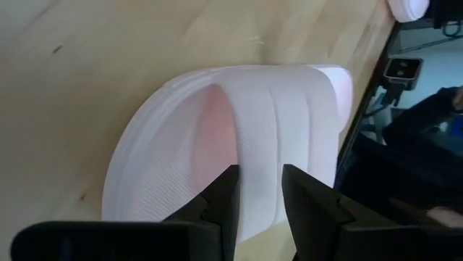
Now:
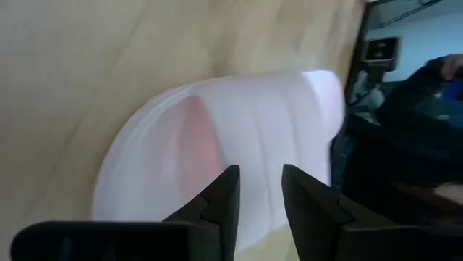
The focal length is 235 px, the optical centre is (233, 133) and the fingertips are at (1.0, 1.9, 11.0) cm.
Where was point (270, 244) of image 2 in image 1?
[271, 236]
